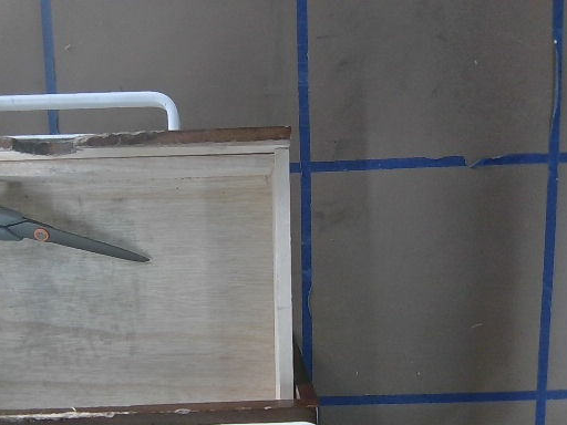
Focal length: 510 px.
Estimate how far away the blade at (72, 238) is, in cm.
36.8
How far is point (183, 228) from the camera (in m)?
0.395
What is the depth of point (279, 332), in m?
0.349
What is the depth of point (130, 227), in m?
0.397
